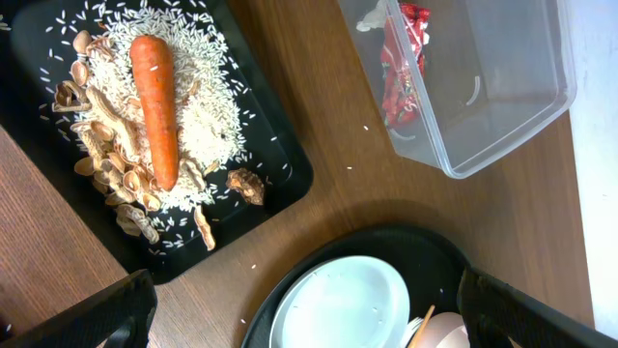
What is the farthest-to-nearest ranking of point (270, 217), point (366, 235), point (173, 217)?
point (366, 235), point (270, 217), point (173, 217)

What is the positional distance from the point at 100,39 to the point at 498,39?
1.356ft

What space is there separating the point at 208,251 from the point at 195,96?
0.482 feet

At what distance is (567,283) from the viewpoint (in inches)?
22.06

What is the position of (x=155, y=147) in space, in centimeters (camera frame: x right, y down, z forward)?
(-13.3, -2.4, 27.1)

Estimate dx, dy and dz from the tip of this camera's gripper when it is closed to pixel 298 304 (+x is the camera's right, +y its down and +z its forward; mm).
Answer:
(-12, 119, 272)

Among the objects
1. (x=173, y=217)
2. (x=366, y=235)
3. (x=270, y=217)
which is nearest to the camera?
(x=173, y=217)

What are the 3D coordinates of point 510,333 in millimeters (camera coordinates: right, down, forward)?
(47, 37, 72)

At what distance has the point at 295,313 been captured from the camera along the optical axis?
1.211 feet

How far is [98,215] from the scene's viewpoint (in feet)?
0.88

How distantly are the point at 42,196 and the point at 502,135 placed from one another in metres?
0.43

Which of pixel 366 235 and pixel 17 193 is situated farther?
pixel 366 235

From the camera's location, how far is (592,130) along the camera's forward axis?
0.47m

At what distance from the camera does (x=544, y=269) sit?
20.87 inches

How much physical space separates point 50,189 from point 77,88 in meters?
0.09

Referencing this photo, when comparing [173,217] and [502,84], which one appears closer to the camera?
[173,217]

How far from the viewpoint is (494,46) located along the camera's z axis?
37.6 cm

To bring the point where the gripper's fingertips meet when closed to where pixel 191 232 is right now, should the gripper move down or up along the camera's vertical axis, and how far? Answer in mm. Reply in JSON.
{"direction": "down", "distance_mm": 24}

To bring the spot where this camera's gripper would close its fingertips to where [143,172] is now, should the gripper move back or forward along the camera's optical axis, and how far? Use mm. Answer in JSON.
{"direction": "forward", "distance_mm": 183}

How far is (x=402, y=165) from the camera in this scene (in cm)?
39.0

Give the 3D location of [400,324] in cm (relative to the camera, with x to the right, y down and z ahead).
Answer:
(12.1, 20.1, 42.0)

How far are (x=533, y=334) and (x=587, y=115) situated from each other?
0.56 meters

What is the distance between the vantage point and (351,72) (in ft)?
1.13

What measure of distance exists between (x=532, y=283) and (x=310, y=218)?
434 millimetres

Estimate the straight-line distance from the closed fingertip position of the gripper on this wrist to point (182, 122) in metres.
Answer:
0.24

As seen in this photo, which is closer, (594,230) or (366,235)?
(366,235)

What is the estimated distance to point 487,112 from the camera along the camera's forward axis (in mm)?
406
